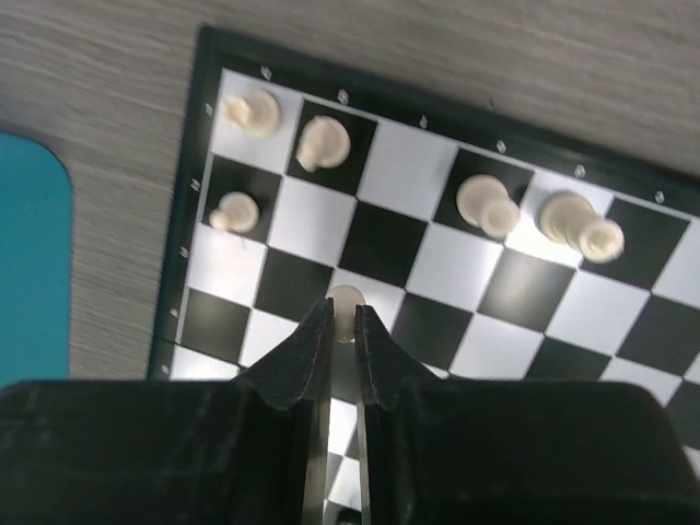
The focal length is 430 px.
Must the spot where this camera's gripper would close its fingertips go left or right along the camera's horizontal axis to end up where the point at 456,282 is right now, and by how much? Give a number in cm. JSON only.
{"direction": "right", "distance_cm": 4.7}

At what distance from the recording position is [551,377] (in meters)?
0.19

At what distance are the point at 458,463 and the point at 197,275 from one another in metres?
0.18

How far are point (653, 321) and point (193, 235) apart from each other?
0.656 ft

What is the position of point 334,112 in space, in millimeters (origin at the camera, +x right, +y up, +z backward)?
(-7, 58, -166)

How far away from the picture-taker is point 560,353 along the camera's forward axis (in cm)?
18.5

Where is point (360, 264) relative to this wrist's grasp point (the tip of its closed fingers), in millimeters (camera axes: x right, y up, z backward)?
(7, 17, -34)

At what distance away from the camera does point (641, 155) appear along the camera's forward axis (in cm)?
17.3

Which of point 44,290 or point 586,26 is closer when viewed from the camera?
point 586,26

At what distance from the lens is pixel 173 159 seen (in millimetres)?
197

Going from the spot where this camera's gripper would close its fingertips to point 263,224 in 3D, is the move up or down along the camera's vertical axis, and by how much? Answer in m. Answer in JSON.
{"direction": "up", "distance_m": 0.034}

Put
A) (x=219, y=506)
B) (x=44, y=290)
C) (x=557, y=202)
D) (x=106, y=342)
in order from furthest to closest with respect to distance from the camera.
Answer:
(x=106, y=342) → (x=44, y=290) → (x=557, y=202) → (x=219, y=506)

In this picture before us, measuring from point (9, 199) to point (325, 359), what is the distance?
157 mm

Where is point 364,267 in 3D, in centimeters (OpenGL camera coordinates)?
(0.6, -0.2, -18.4)

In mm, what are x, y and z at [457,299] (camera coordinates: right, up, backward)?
(45, -16, -183)

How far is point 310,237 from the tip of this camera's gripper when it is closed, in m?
0.05

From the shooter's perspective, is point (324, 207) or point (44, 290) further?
point (44, 290)

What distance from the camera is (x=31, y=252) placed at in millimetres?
191

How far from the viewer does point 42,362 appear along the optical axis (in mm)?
219

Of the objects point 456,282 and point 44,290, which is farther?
point 44,290

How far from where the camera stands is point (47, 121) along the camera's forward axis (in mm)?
198

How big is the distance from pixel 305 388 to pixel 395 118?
0.12 m

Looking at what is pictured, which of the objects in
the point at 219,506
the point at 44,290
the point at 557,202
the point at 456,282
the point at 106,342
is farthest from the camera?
the point at 106,342

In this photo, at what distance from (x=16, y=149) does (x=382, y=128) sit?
162mm

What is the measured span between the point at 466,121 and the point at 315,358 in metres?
0.11

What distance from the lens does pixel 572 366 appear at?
187mm

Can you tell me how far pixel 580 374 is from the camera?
0.19m
